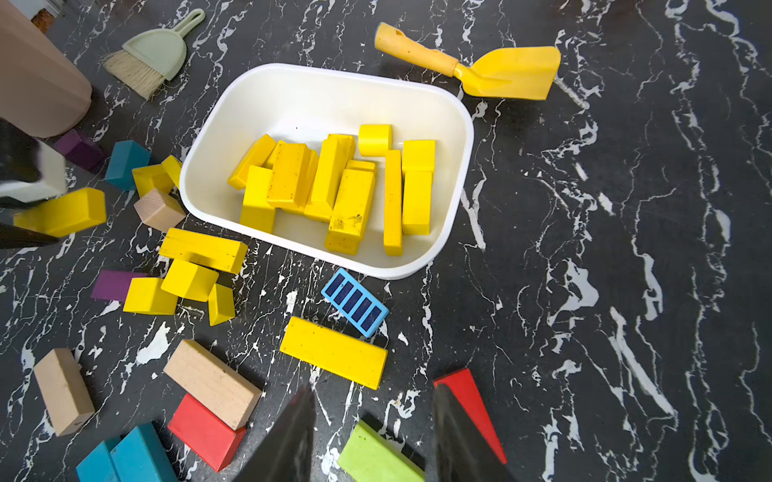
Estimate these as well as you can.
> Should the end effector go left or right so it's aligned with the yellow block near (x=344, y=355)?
The yellow block near (x=344, y=355)? left.
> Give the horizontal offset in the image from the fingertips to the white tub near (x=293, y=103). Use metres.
0.092 metres left to line up with the white tub near (x=293, y=103).
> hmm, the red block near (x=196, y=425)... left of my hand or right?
Hmm, left.
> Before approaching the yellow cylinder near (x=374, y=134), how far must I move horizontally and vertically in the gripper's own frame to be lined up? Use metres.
The alignment correction needed for the yellow cylinder near (x=374, y=134) in gripper coordinates is 0.003 metres left and 0.059 metres up.
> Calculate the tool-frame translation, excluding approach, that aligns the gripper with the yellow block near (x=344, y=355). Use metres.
The alignment correction needed for the yellow block near (x=344, y=355) in gripper coordinates is 0.027 metres left and 0.091 metres down.
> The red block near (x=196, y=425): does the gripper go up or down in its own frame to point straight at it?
To aim directly at the red block near (x=196, y=425), the end effector must shift, in its own frame, down.
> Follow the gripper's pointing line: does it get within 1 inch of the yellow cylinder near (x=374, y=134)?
No.
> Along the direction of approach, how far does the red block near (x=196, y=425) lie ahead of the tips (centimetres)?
Around 7.6 centimetres forward.
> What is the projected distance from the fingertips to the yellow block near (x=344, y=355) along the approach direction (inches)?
I'd say 4.0 inches.
